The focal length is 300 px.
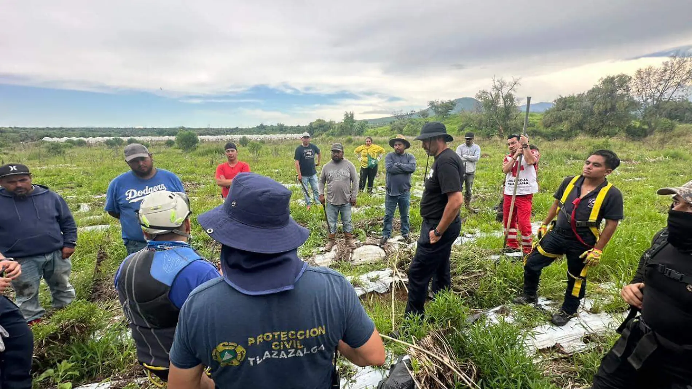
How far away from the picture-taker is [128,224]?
3164mm

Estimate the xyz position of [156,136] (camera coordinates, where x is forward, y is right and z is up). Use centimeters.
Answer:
(5972, -3813, 1161)

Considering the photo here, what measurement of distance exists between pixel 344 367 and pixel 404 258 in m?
1.98

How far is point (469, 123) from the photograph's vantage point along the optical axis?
34.9m

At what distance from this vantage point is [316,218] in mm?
6164

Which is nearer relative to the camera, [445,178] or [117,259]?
[445,178]

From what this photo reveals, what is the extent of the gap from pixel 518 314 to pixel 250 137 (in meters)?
45.9

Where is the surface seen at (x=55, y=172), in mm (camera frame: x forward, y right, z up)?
(12227, -11976, 892)

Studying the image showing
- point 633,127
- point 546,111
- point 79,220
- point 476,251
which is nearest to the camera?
point 476,251

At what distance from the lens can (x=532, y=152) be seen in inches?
177

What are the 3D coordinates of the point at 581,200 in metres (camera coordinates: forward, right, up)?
(2.90, 2.31, -0.06)

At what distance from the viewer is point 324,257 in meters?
4.76

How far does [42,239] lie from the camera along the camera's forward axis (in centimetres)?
308

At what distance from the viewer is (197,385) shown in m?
1.16

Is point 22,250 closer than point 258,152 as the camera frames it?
Yes

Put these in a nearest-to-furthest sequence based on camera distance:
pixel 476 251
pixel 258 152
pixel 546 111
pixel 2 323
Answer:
pixel 2 323, pixel 476 251, pixel 258 152, pixel 546 111

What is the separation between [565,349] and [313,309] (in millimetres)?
2844

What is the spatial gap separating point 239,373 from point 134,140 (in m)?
40.9

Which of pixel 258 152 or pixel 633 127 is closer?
pixel 258 152

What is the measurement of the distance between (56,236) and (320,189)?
3307 mm

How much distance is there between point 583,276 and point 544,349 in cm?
81

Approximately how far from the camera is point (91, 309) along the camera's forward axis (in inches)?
108

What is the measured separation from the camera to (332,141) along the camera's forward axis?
30.2 meters
